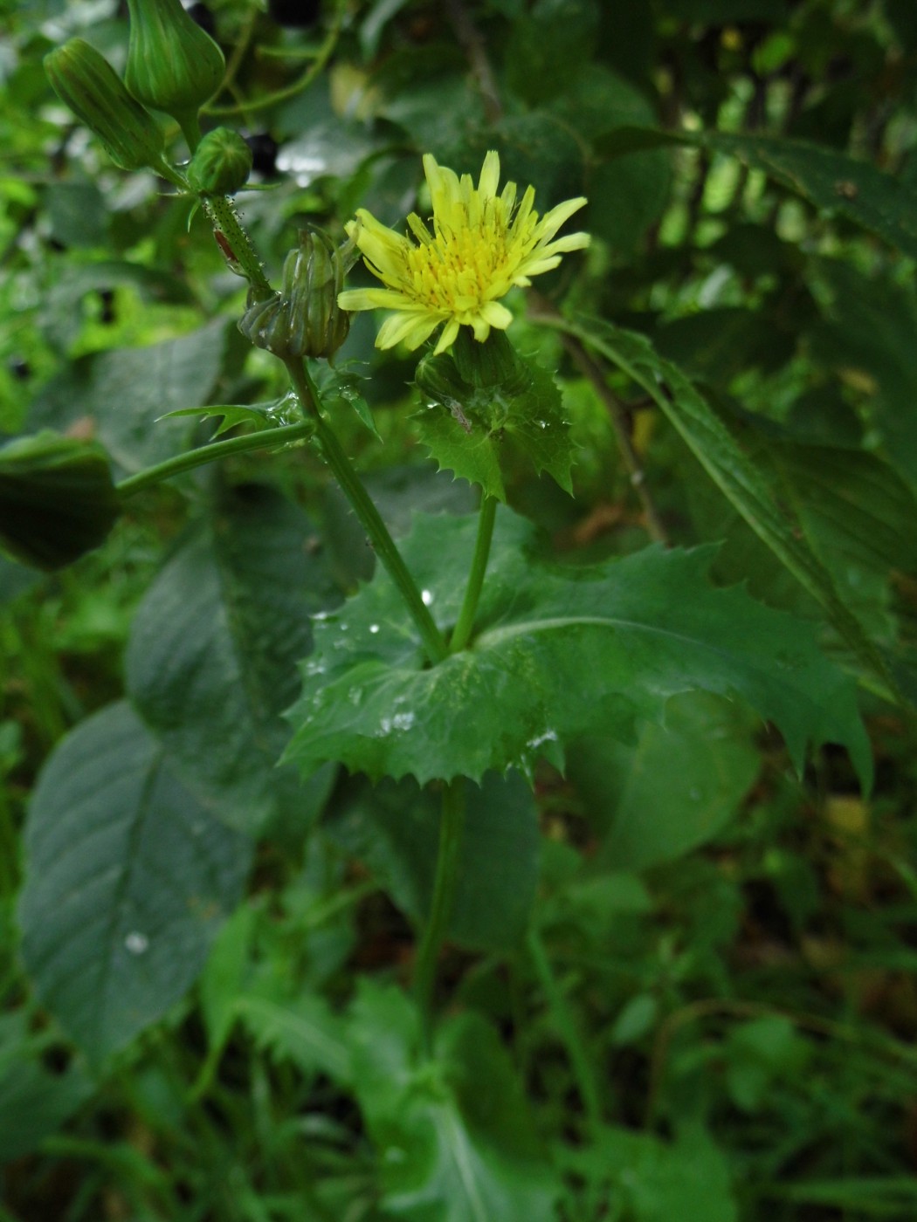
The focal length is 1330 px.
Operator: Do you know how wide the serrated green leaf at column 553, row 662 is?
(A) 0.014 m
(B) 0.027 m
(C) 0.052 m
Robot: B
Operator: Measure the width of the plant stalk at column 367, row 512 from the image. I need it in metres.
Robot: 0.002 m
Operator: Depth to the branching stem at column 216, row 455, please.
(A) 0.084 m
(B) 0.121 m
Robot: B
